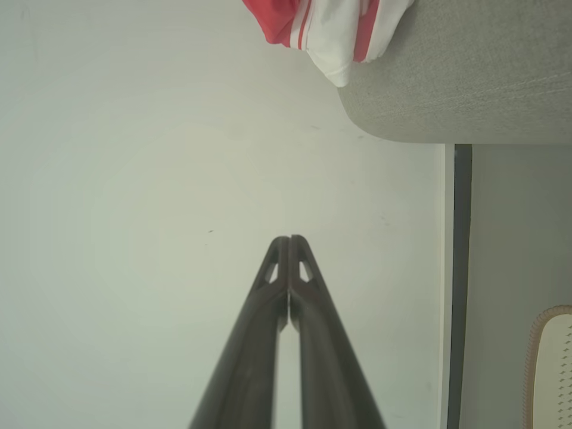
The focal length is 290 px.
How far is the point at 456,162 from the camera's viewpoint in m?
0.651

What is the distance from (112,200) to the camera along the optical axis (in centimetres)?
60.0

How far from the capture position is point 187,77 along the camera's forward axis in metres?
0.573

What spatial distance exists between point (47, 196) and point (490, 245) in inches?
35.86

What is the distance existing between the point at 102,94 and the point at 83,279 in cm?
37.5

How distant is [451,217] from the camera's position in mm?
680

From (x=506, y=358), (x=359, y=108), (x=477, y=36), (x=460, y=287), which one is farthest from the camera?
(x=460, y=287)

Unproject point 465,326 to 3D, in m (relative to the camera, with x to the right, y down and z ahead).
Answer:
(0.456, 0.283, 0.690)

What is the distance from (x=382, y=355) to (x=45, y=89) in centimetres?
94.6

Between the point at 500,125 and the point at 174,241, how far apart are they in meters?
0.589

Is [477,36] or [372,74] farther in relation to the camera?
[372,74]

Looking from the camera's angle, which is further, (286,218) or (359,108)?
(286,218)

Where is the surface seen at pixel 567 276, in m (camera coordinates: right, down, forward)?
(0.463, 0.100, 0.432)

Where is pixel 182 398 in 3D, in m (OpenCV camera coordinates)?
(-0.261, 0.463, 0.702)

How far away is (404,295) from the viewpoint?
0.713m

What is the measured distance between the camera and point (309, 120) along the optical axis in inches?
24.03

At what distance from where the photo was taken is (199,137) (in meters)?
0.596

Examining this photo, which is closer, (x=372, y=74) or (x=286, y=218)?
(x=372, y=74)

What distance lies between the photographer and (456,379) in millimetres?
732

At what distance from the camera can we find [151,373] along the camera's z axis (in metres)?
0.679

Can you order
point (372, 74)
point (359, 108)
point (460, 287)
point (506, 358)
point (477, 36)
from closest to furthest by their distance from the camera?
point (477, 36)
point (372, 74)
point (359, 108)
point (506, 358)
point (460, 287)

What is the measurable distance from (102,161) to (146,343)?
0.411 m

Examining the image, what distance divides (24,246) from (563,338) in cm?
96.0
